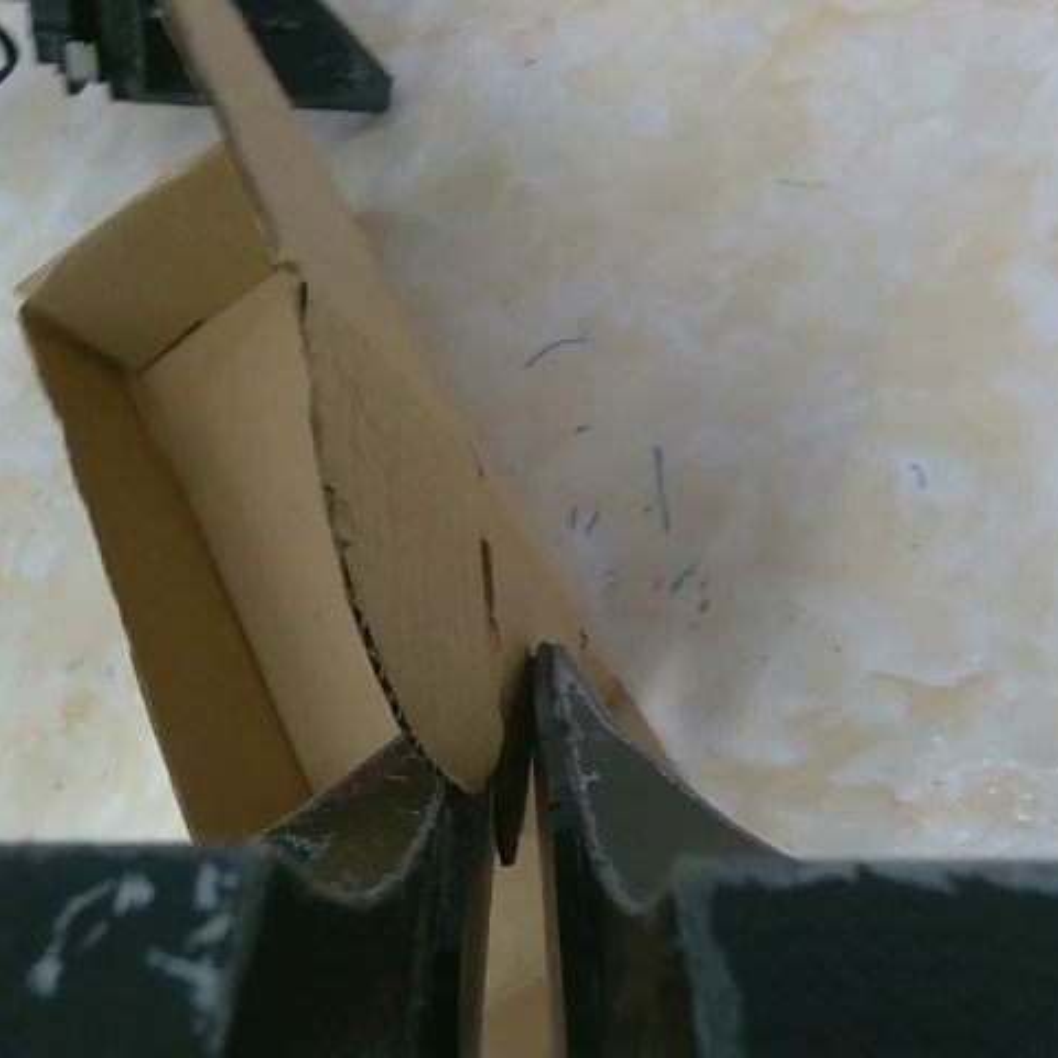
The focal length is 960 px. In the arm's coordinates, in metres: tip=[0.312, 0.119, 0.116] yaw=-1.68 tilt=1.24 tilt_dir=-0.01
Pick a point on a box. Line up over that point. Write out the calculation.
Box: pixel (292, 541)
Spot straight below the gripper: (628, 752)
Gap right in the picture ≈ -0.096 m
Gap up in the picture ≈ 0.062 m
Picture right, in the arm's axes = (cos(yaw), sin(yaw)) = (cos(-1.68), sin(-1.68)) = (-0.109, -0.994)
Picture up, in the arm's axes = (-sin(yaw), cos(yaw)) = (0.994, -0.109)
Move = gap right × picture right + gap up × picture up = -0.096 × (-0.109, -0.994) + 0.062 × (0.994, -0.109) = (0.072, 0.089) m
Target = tip + move = (0.312, 0.119) + (0.072, 0.089) = (0.384, 0.208) m
Length of the move = √(0.072² + 0.089²) = 0.114 m
Lined up before moving (within 0.02 m)? 0.114 ≥ 0.02, so no
